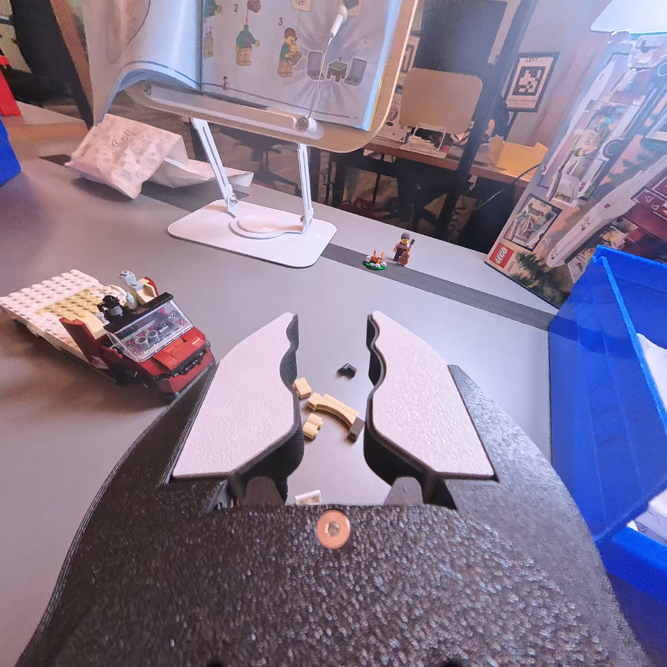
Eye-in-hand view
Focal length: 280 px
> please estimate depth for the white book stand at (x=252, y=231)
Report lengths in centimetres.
42.0
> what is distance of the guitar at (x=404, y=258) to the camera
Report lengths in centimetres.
41.7
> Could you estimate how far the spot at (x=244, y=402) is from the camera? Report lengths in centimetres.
7.9
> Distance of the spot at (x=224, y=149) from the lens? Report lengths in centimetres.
305.2
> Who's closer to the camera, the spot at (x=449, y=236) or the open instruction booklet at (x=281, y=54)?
open instruction booklet at (x=281, y=54)
